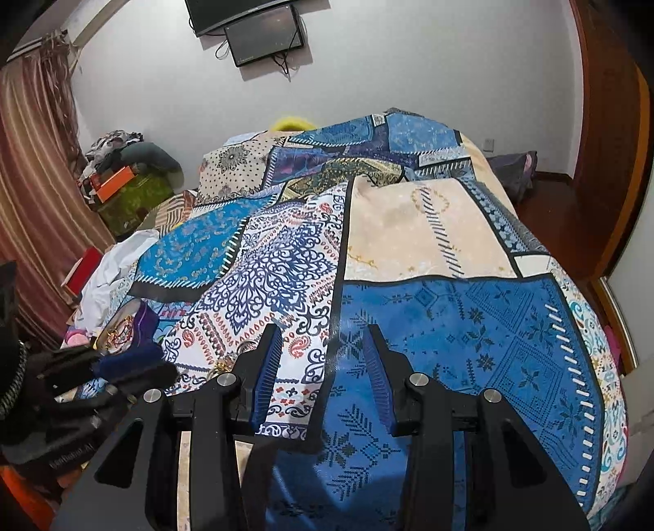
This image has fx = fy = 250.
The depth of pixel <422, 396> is 67 mm.
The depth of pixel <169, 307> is 299 mm.
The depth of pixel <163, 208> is 1061 mm.
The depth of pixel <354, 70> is 1051 mm.
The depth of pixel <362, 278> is 210 mm.
